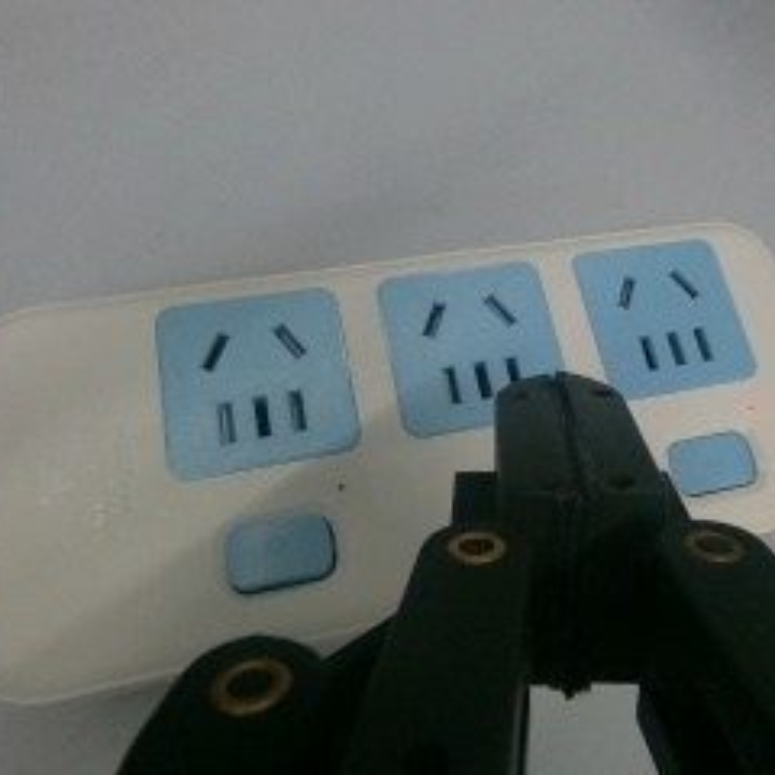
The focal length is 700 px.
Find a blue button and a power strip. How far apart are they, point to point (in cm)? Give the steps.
Blue button: pixel (279, 547), depth ~ 12.1 cm
Power strip: pixel (224, 431), depth ~ 12.8 cm
Gap across the image ~ 2.3 cm
Depth gap = 12.8 - 12.1 = 0.7 cm
Total distance = sqrt(gap across the image**2 + depth gap**2) = sqrt(2.3**2 + 0.7**2) = 2.4 cm
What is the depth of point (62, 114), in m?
0.180
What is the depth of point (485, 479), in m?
0.090
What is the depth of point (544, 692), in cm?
15.0
